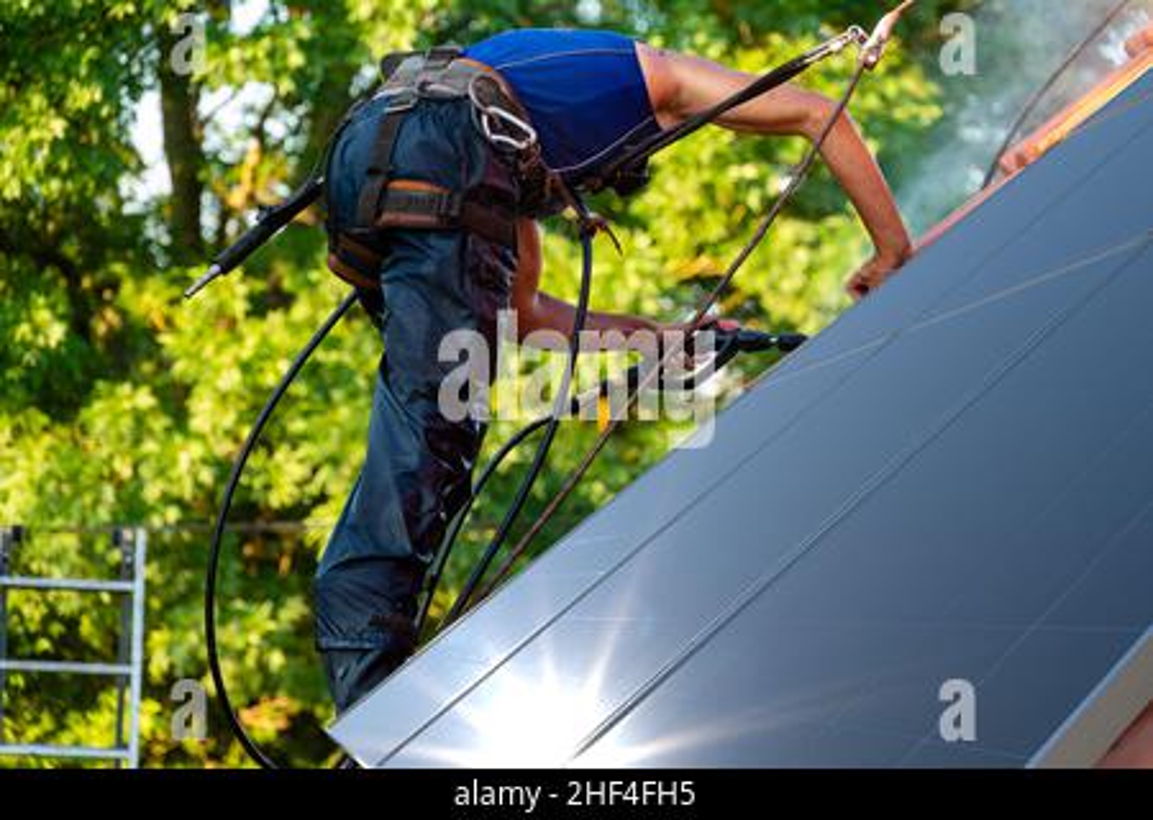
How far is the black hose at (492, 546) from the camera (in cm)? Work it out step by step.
Edges: (534, 421), (420, 630)
True size ≈ 35.7 cm
Apparent size = sqrt((534 - 420)^2 + (630 - 421)^2) = 238 px
Focal length ≈ 4480 px
Depth = focal length * true size / apparent size = 4480 * 35.7 / 238 = 672.0 cm
